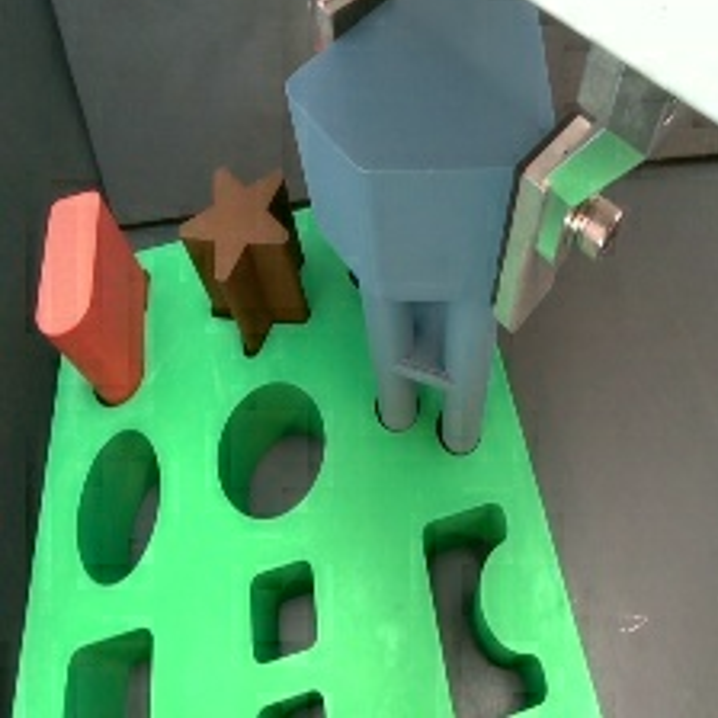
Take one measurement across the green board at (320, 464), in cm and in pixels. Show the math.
Real span ≈ 23.2 cm
Edge pixels: (49, 464), (527, 464)
Apparent span = 527 − 49 = 478 px
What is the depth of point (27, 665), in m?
0.209
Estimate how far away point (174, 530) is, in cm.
23.0
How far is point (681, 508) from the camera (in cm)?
27.3
